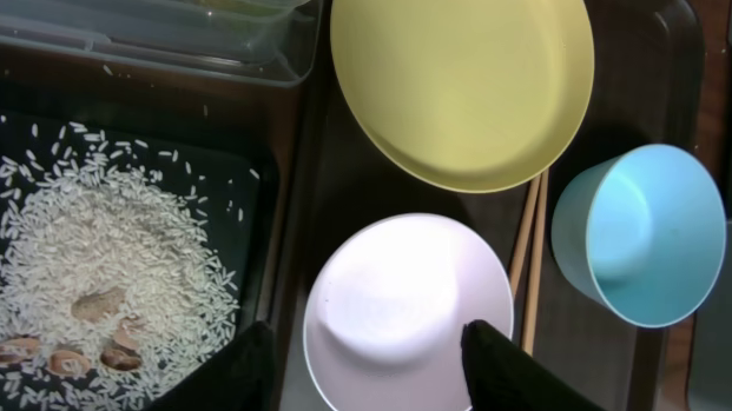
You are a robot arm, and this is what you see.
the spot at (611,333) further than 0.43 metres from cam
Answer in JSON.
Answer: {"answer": false}
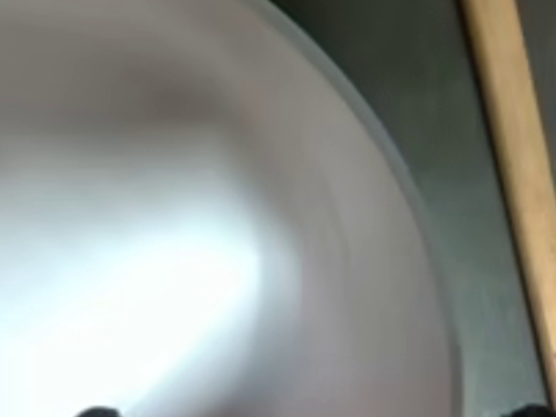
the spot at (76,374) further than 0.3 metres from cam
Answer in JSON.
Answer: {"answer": false}
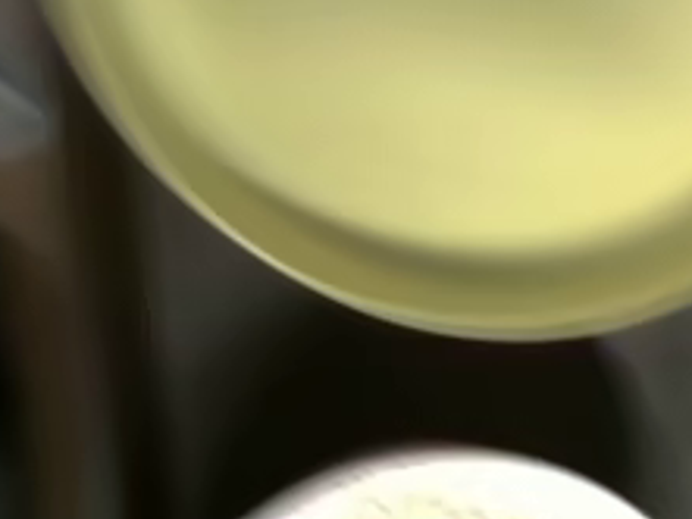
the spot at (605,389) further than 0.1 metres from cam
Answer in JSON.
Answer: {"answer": true}
